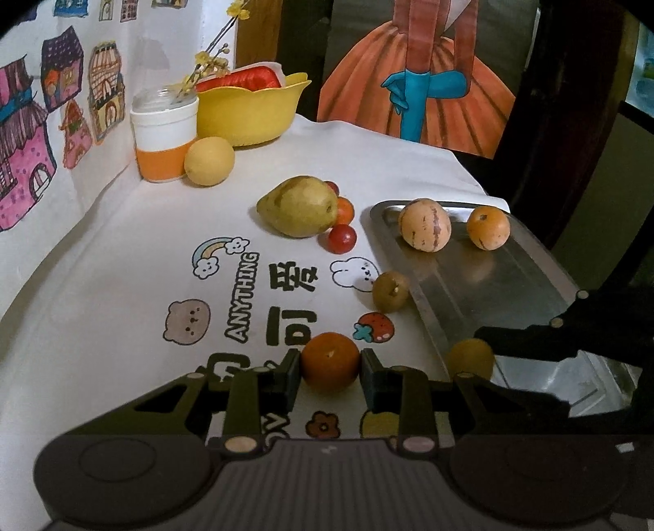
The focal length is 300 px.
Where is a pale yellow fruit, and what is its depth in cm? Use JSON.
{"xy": [209, 157], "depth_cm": 28.5}
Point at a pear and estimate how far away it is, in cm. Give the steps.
Location: (301, 207)
Edges: (274, 228), (330, 187)
Apparent span = √((330 - 274)² + (228 - 187)²) = 69 px
Real span ≈ 5.7 cm
Distance from the camera = focal length × real span / apparent span = 300 × 5.7 / 69 = 24.8 cm
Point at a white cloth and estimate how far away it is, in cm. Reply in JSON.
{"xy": [89, 349], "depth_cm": 15.3}
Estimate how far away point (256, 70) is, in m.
0.325
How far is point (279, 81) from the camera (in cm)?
34.2
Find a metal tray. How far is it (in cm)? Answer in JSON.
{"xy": [464, 288], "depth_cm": 24.2}
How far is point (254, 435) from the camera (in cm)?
6.2
